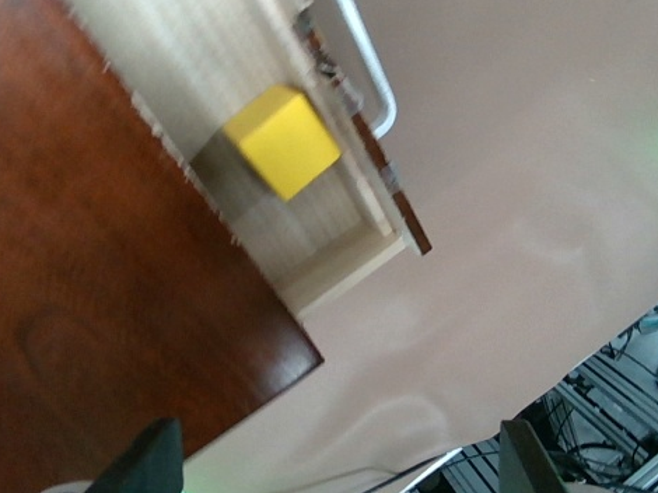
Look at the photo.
Input: Give the depth of the drawer at pixel 168,2 relative to the camera.
A. 88 millimeters
B. 798 millimeters
C. 382 millimeters
D. 183 millimeters
Output: C.
Input: From this vantage point, how far off is the block at pixel 280,142?
A. 340 millimeters
B. 1290 millimeters
C. 175 millimeters
D. 662 millimeters
Output: A.
Input: the depth at the spot at pixel 177,32?
A. 749 millimeters
B. 390 millimeters
Output: B.
